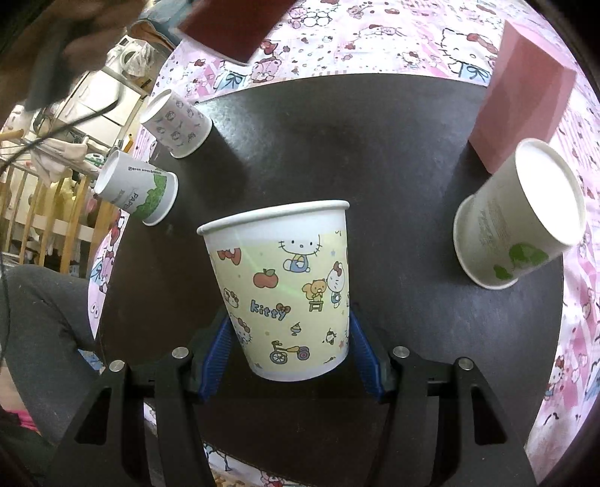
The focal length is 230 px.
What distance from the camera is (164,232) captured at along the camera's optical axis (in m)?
0.229

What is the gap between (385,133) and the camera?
6.52 inches

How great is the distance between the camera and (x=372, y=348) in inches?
3.13

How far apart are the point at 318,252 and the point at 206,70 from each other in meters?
0.384

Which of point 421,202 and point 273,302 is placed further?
point 421,202

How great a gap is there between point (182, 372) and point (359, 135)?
202 millimetres

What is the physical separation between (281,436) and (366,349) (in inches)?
4.92

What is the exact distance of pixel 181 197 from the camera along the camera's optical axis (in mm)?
232

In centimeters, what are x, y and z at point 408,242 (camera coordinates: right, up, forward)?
(8.0, 0.4, 14.2)

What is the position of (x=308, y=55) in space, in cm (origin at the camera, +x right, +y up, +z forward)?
(2.5, 26.2, 23.0)

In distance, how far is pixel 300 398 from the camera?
142mm

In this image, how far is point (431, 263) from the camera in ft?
0.436

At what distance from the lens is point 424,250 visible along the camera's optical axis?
0.448ft

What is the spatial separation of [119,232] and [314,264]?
0.321 metres

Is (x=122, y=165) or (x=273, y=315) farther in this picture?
(x=122, y=165)

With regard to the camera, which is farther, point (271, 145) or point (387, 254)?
point (271, 145)

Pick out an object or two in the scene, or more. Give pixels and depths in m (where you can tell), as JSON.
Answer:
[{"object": "pink box", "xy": [525, 93]}, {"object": "dark round table", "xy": [337, 149], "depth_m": 0.178}]

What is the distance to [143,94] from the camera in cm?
179.6
